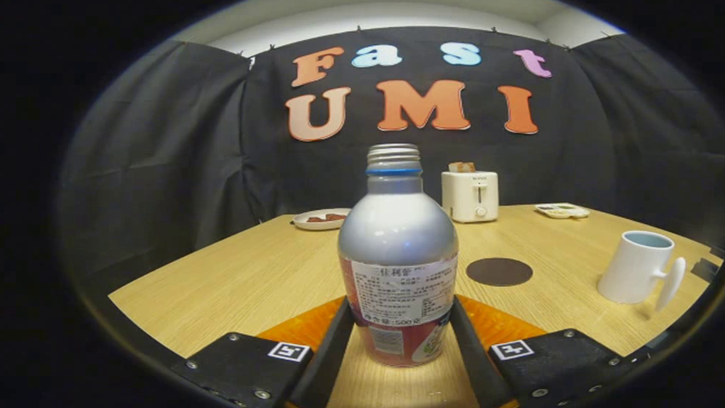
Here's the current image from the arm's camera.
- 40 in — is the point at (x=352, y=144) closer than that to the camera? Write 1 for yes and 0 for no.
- 1
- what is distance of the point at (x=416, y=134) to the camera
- ~29.8 in
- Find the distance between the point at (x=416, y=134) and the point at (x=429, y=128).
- ~2.0 in
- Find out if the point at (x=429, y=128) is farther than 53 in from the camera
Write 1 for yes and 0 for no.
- 0
